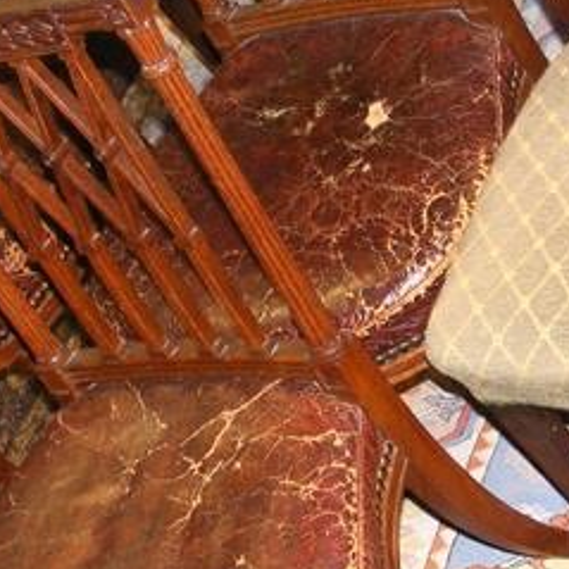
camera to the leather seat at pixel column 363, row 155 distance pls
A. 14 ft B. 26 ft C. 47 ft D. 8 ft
D.
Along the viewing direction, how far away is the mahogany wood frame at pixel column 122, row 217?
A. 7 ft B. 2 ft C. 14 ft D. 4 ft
A.
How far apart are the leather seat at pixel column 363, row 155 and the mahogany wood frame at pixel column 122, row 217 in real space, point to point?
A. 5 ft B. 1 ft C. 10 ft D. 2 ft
B.
